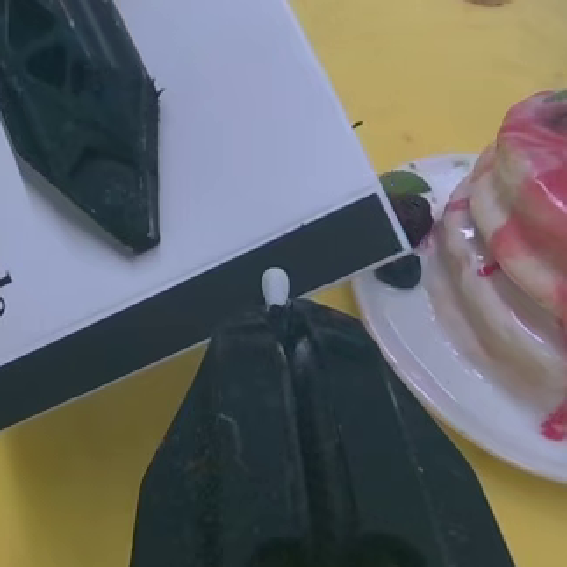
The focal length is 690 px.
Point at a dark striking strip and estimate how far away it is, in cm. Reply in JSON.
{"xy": [322, 251], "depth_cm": 11.8}
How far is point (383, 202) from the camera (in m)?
0.117
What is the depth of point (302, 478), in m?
0.064
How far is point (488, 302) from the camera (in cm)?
18.3
